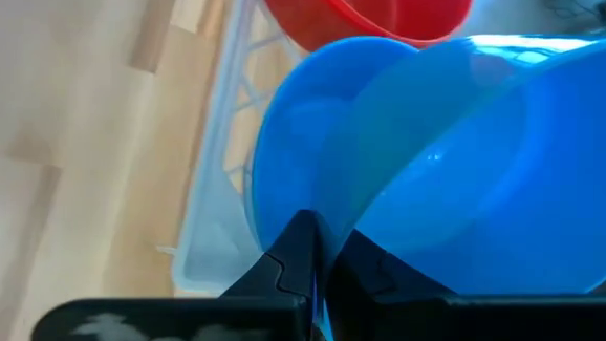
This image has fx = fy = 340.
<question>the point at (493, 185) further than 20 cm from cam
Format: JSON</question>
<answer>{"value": false}</answer>
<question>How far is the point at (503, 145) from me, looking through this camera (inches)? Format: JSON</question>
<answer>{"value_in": 5.5}</answer>
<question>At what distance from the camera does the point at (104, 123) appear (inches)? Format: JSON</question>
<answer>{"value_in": 10.5}</answer>
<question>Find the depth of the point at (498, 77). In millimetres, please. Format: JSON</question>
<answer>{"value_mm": 68}</answer>
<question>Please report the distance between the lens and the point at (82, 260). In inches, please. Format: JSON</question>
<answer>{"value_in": 9.6}</answer>
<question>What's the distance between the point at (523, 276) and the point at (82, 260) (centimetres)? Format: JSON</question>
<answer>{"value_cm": 27.3}</answer>
